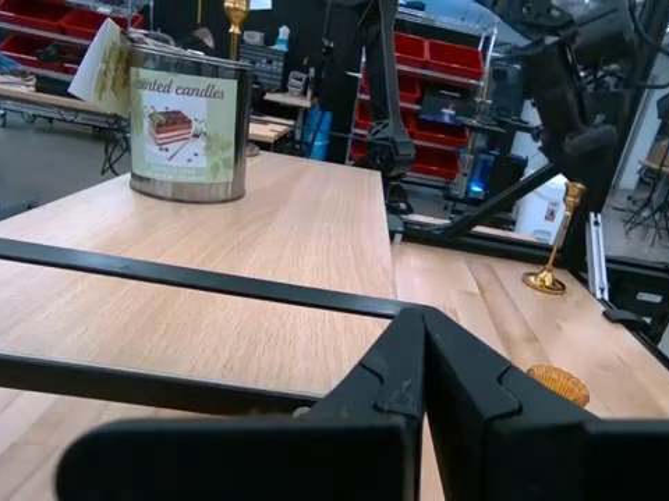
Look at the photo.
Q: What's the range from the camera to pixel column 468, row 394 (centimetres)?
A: 6.4 cm
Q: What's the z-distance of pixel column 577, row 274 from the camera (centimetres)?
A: 74.4 cm
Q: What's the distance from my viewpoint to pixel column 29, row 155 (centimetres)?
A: 353.5 cm
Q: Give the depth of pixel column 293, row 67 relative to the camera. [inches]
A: 242.8 in
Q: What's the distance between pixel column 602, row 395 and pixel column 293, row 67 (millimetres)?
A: 6366 mm
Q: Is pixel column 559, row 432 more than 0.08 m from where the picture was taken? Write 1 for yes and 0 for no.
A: 0
